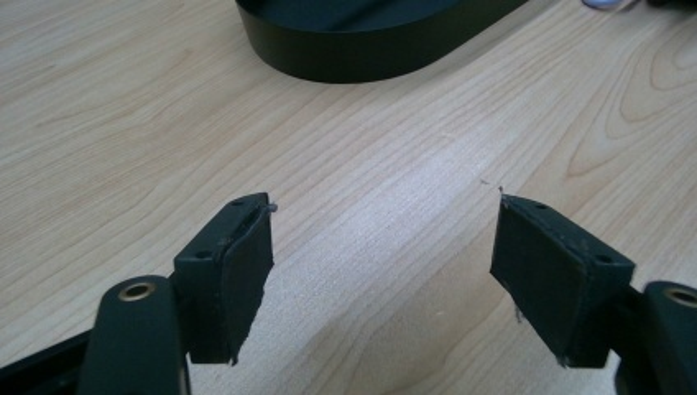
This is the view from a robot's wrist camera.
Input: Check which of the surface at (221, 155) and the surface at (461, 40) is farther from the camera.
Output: the surface at (461, 40)
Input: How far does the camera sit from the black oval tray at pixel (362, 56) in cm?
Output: 18.6 cm
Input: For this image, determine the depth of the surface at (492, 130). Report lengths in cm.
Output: 17.0 cm
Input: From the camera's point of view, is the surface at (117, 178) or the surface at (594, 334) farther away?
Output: the surface at (117, 178)
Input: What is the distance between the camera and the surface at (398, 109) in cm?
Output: 18.4 cm
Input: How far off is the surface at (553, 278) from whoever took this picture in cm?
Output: 7.5 cm
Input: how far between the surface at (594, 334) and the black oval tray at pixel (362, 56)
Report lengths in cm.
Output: 16.0 cm
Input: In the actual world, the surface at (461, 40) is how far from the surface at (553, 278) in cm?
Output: 17.0 cm
